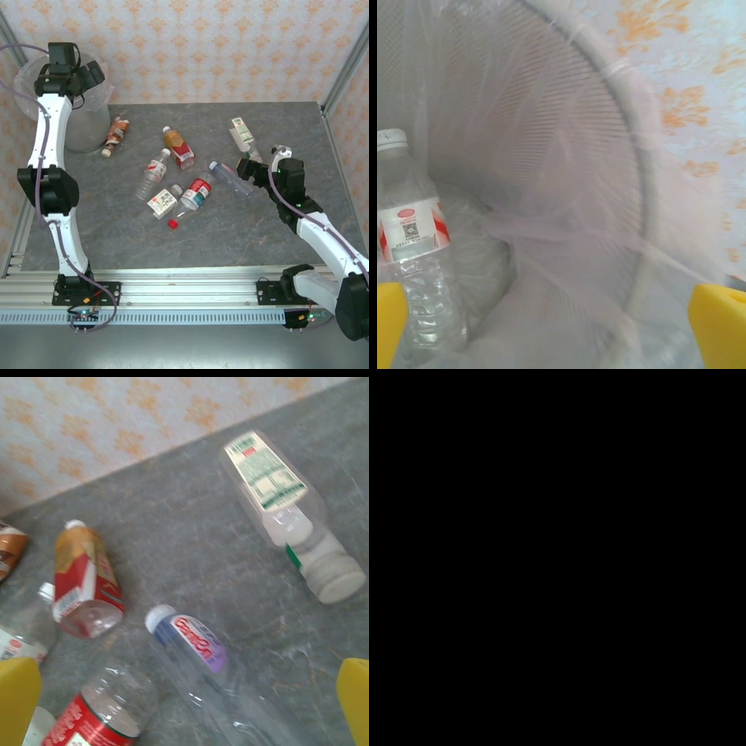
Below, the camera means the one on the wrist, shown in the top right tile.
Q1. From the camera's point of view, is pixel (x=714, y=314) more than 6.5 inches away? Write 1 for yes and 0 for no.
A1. 0

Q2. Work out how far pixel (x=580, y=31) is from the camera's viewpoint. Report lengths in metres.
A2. 0.171 metres

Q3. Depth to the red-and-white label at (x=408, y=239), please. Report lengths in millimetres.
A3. 259 millimetres

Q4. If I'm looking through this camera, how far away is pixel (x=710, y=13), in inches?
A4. 8.0 inches

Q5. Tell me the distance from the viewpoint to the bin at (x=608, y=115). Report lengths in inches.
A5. 7.2 inches

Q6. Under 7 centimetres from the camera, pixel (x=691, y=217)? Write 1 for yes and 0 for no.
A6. 0

